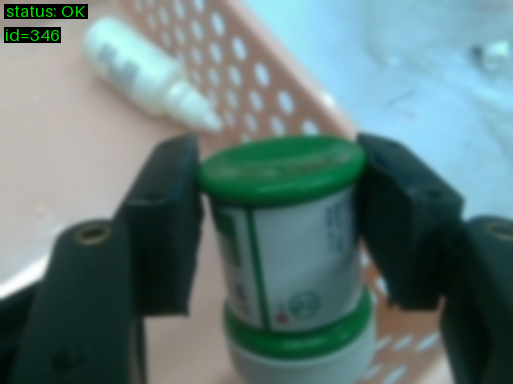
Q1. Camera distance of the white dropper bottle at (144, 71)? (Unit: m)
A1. Approximately 0.196 meters

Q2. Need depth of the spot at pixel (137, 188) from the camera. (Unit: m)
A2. Approximately 0.084 meters

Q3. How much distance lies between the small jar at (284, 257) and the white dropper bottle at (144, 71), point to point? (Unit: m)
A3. Approximately 0.141 meters

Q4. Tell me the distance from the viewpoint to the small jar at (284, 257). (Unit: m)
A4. Approximately 0.091 meters

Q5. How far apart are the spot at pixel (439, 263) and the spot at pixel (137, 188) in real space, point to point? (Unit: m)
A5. Approximately 0.064 meters

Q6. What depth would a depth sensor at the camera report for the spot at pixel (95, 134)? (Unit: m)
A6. Approximately 0.210 meters

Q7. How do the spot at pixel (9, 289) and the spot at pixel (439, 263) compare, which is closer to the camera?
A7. The spot at pixel (439, 263)

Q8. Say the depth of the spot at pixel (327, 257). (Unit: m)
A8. Approximately 0.094 meters

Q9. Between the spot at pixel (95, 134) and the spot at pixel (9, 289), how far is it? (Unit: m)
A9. Approximately 0.084 meters

